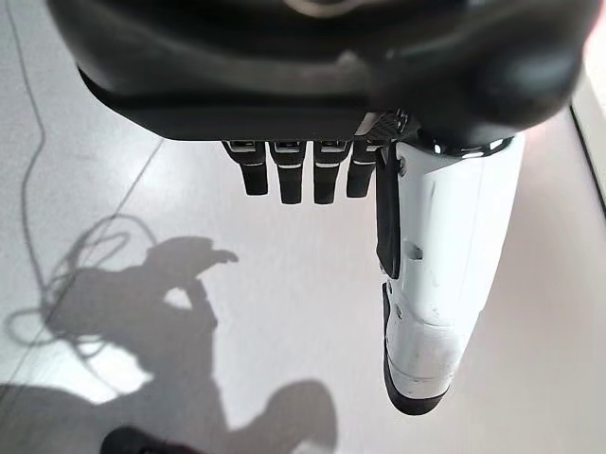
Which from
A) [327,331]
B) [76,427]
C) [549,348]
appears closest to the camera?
[76,427]

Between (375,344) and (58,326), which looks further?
(375,344)

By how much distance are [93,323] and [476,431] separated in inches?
29.86

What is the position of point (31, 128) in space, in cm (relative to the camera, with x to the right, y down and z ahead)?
(-43.2, -14.7, 47.3)

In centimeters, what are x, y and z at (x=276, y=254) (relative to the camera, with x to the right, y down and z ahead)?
(-6.7, 6.1, 58.3)

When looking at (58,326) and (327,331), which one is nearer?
(58,326)

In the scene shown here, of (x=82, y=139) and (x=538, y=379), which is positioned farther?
(x=538, y=379)

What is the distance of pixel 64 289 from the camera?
433mm

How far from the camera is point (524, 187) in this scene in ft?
3.17

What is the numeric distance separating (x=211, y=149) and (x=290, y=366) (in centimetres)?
42.2

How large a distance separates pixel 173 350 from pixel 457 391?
585 millimetres

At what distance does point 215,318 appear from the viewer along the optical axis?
504 millimetres

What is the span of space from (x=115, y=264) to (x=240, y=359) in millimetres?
244

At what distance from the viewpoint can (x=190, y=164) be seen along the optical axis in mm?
565

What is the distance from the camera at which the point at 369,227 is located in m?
0.69

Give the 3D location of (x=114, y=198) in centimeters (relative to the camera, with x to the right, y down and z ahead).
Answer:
(-31.6, -4.0, 49.4)

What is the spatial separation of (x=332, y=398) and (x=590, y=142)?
1358 mm

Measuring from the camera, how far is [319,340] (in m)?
0.57

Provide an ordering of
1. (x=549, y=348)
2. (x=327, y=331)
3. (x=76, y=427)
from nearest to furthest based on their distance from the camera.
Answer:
(x=76, y=427), (x=327, y=331), (x=549, y=348)

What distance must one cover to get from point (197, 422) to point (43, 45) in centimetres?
65.8

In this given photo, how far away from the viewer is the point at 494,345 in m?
0.74

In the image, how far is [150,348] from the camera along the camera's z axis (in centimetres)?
45.5

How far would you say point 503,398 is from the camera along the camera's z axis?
0.71 m
